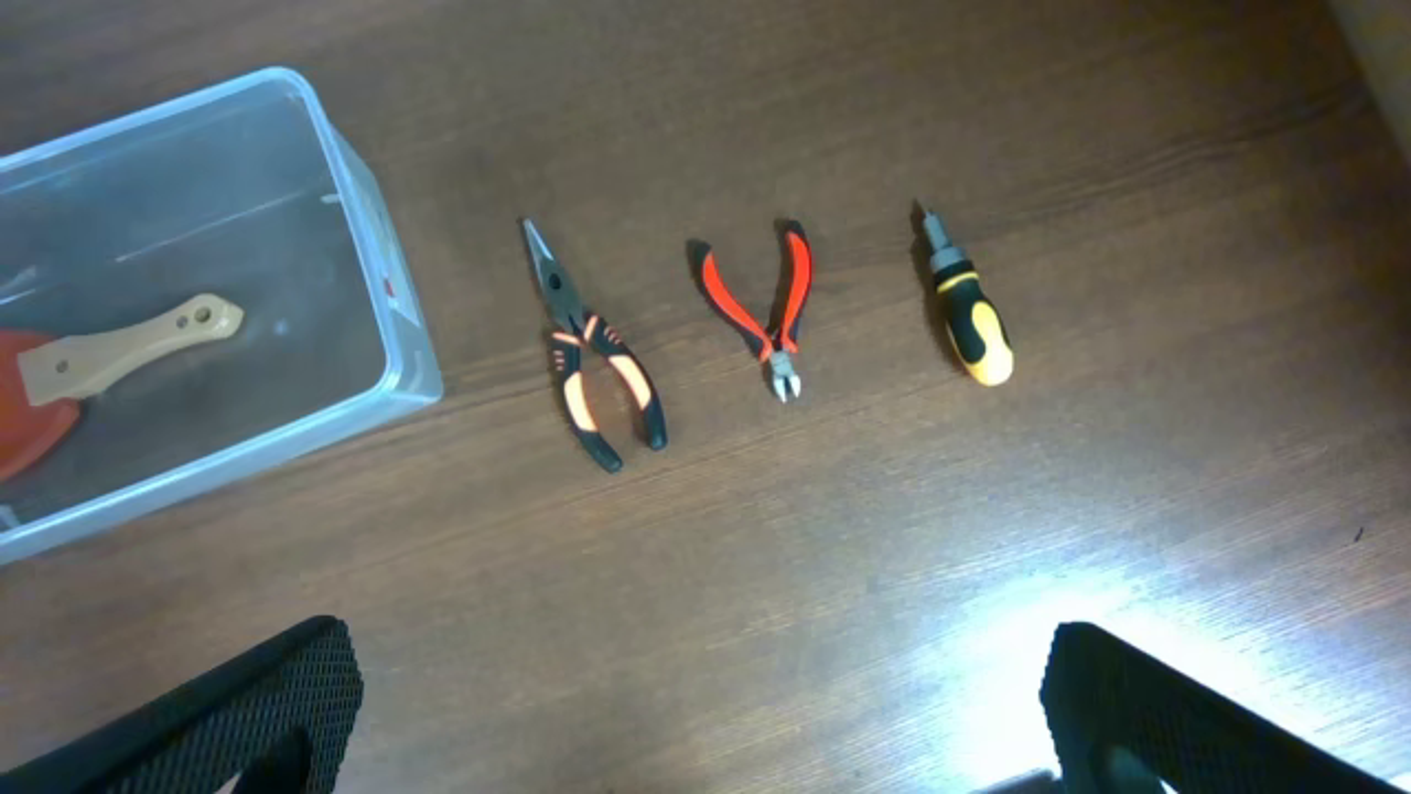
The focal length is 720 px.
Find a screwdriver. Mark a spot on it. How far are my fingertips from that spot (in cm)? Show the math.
Where the fingertips would meet: pixel (697, 658), depth ≈ 9.5 cm
Screwdriver: pixel (977, 334), depth ≈ 42.4 cm
Ahead = object depth − fingertip depth = 42.4 − 9.5 = 32.9 cm
Right of the fingertips ≈ 16.6 cm
Down from the fingertips ≈ -7.1 cm
Total distance = √(ahead² + right² + down²) = √(32.9² + 16.6² + (-7.1)²) = 37.5 cm
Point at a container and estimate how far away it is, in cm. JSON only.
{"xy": [208, 197], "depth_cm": 44.6}
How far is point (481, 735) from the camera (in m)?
0.42
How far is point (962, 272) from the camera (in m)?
0.43
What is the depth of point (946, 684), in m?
0.42
